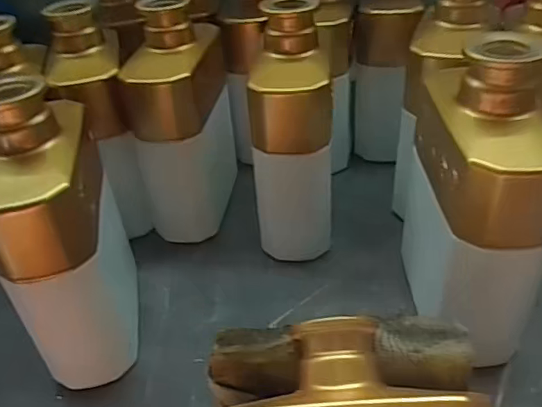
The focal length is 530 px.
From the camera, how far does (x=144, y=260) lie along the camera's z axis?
1.286ft

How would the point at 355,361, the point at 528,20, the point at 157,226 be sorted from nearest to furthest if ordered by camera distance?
1. the point at 355,361
2. the point at 528,20
3. the point at 157,226

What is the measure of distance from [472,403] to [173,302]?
0.715ft

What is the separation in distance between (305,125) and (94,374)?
0.636ft

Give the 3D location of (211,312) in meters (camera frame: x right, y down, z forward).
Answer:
(-0.040, 0.073, 0.351)

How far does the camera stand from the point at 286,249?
37.7cm

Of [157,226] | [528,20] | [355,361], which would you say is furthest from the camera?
[157,226]

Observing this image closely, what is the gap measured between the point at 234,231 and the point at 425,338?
0.694 ft

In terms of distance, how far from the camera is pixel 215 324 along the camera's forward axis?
343 mm

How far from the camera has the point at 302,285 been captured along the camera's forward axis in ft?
1.217

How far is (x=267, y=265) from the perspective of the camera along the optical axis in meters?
0.382

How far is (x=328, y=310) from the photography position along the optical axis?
0.347m

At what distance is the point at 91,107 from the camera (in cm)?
35.5

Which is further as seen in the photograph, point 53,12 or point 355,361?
point 53,12

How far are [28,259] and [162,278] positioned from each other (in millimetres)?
126

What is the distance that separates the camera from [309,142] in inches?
12.88

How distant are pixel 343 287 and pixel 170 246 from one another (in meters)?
0.137

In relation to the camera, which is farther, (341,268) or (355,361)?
(341,268)

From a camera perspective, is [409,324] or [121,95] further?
[121,95]

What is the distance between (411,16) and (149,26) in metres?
0.195

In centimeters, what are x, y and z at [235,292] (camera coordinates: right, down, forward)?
(-2.5, 6.1, 36.3)

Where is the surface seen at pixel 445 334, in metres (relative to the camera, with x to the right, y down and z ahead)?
(0.075, 0.057, 0.226)

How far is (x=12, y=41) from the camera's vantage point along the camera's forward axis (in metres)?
0.354
